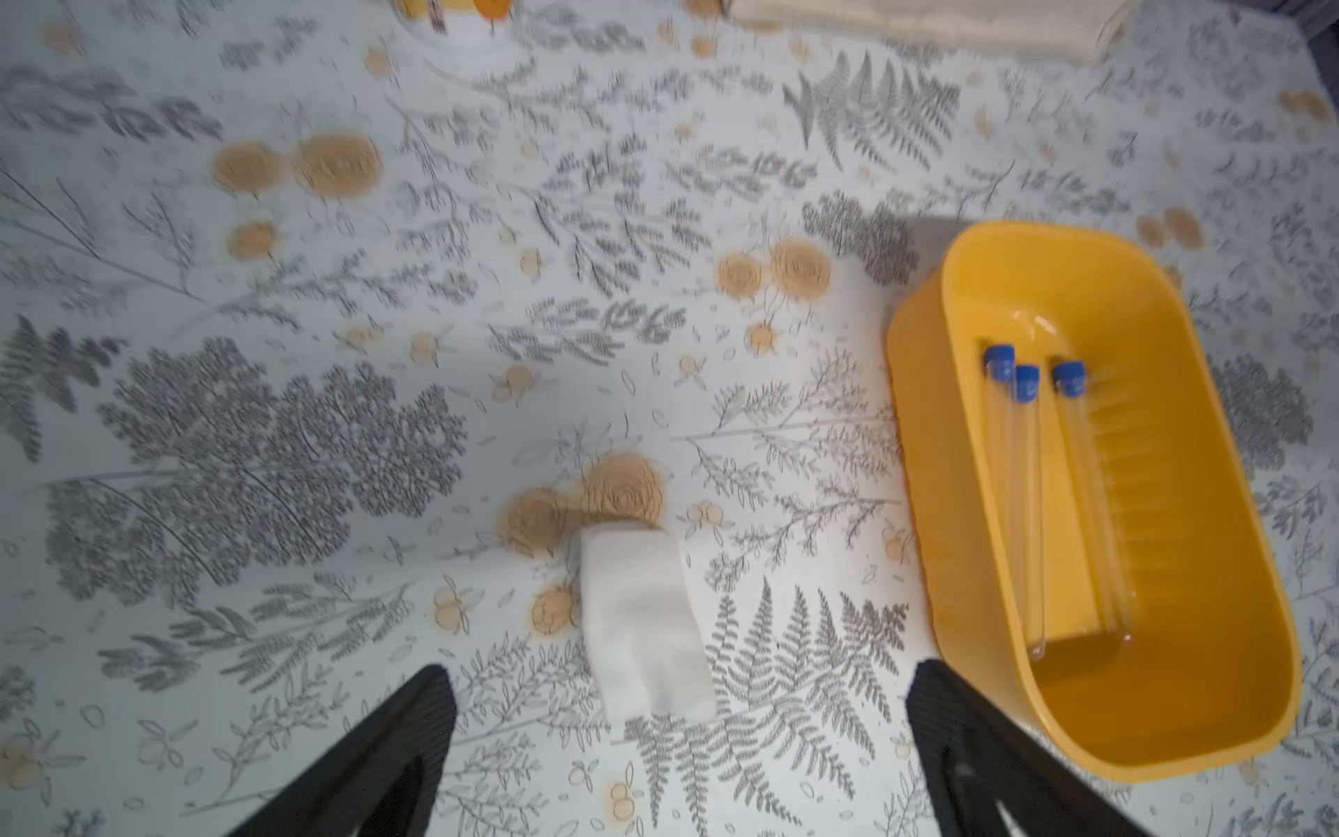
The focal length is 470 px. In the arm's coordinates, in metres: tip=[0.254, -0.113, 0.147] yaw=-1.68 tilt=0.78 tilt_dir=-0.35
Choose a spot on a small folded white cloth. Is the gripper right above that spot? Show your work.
Small folded white cloth: pixel (642, 623)
Spot straight below the gripper: (611, 615)
Error right in the picture ≈ 0.015 m
Error up in the picture ≈ -0.003 m
Picture right, in the arm's axes = (cos(yaw), sin(yaw)) = (cos(-1.68), sin(-1.68)) = (-0.109, -0.994)
Picture up, in the arm's axes = (-sin(yaw), cos(yaw)) = (0.994, -0.109)
Move = error right * picture right + error up * picture up = 0.015 * (-0.109, -0.994) + (-0.003) * (0.994, -0.109) = (-0.005, -0.015) m
Goal = tip + move = (0.254, -0.113) + (-0.005, -0.015) = (0.249, -0.128) m
Distance to move = sqrt((-0.005)^2 + (-0.015)^2) = 0.016 m
Lined up (within 0.02 m)? 0.016 < 0.02, so yes
